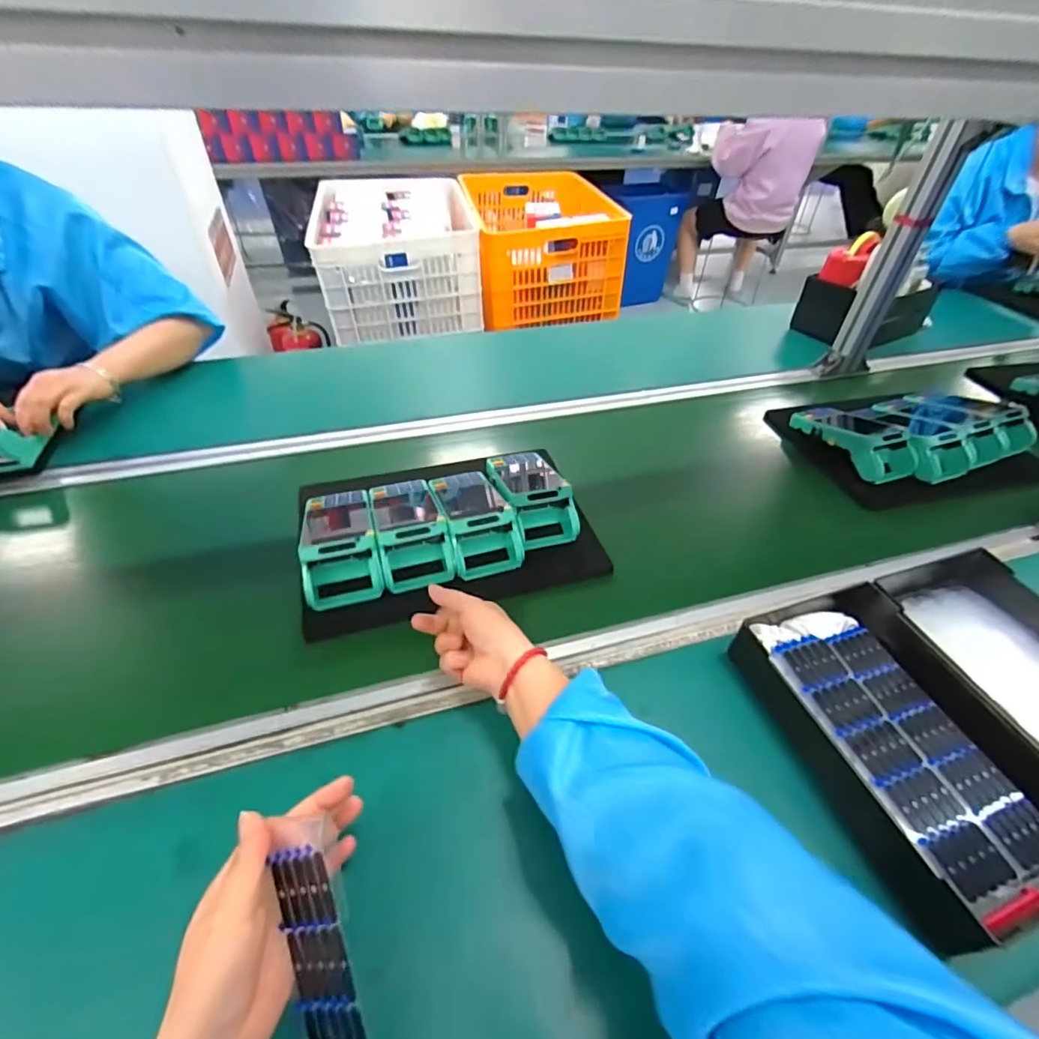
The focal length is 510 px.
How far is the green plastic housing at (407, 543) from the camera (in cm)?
58.6
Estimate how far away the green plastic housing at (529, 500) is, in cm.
64.3
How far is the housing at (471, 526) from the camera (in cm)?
60.4
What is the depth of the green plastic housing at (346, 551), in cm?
56.6
